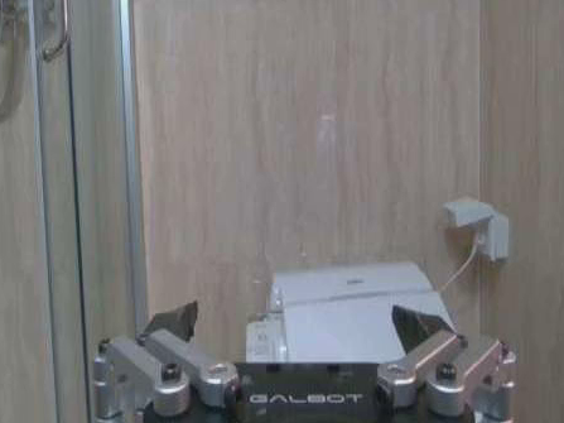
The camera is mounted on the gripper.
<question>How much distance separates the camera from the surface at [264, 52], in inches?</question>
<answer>50.9</answer>
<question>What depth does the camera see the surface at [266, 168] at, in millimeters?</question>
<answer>1302</answer>
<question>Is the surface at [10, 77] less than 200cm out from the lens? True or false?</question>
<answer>true</answer>
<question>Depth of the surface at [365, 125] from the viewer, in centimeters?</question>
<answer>132.4</answer>
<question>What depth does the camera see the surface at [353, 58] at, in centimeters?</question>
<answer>131.8</answer>
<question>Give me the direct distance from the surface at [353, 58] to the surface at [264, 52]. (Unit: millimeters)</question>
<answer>293</answer>
